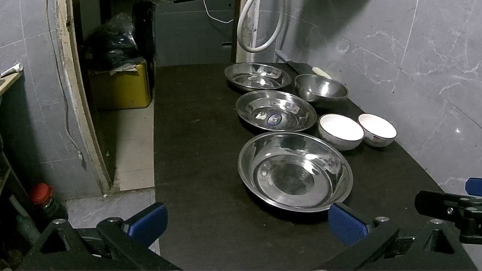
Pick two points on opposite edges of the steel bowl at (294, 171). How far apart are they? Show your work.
Actual size: about 16.0 cm
Edge pixels: (238, 157), (351, 186)
Apparent size = sqrt((351 - 238)^2 + (186 - 157)^2) = 117 px
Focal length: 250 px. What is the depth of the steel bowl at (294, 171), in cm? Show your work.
Distance = focal length * actual size / apparent size = 250 * 16.0 / 117 = 34.2 cm
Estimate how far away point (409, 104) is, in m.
0.431
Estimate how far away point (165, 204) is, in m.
0.300
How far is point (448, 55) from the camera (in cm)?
31.7
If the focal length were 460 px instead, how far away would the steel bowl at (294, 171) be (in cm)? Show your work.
Distance = focal length * actual size / apparent size = 460 * 16.0 / 117 = 62.9 cm
